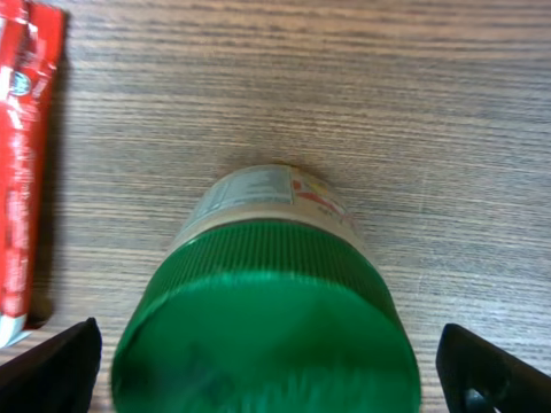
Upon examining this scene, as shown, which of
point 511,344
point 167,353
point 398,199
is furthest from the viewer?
point 511,344

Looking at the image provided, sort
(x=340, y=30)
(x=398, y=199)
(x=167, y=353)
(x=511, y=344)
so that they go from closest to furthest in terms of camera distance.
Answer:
(x=167, y=353) → (x=340, y=30) → (x=398, y=199) → (x=511, y=344)

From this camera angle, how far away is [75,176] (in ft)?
0.485

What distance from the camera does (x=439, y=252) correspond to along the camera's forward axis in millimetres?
158

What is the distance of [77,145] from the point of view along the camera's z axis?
144 millimetres

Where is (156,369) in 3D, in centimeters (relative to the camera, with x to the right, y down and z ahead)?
(-2.3, 3.1, 7.0)

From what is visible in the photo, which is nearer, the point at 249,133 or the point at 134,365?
the point at 134,365

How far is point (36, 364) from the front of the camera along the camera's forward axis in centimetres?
6.9

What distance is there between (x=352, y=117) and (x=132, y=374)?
11.0 centimetres

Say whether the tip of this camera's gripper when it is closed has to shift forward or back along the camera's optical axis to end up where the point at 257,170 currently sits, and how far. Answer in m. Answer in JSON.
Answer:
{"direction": "forward", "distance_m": 0.040}

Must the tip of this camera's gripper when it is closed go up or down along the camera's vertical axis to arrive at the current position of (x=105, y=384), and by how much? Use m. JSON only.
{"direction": "down", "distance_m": 0.056}

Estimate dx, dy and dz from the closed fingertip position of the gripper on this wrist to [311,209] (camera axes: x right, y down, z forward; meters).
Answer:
(0.012, -0.034, 0.005)

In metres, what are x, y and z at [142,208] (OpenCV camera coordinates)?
(-0.055, 0.001, 0.152)

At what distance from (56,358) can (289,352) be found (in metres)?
0.048

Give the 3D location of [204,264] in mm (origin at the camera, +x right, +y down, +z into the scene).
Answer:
(-13, 11, 70)

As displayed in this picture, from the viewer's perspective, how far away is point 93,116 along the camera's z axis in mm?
140

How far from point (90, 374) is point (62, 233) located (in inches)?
3.41

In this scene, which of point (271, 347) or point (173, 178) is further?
point (173, 178)

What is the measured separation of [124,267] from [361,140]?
0.113 meters

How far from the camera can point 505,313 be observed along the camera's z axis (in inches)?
6.59

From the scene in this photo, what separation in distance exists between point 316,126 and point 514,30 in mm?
75

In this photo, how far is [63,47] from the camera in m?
0.131

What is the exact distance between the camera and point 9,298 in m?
0.150

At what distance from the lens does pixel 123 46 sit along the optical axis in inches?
5.17

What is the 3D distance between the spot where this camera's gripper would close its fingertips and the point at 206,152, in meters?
0.079

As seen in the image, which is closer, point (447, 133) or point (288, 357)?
point (288, 357)

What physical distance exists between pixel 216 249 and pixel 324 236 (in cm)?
2.5
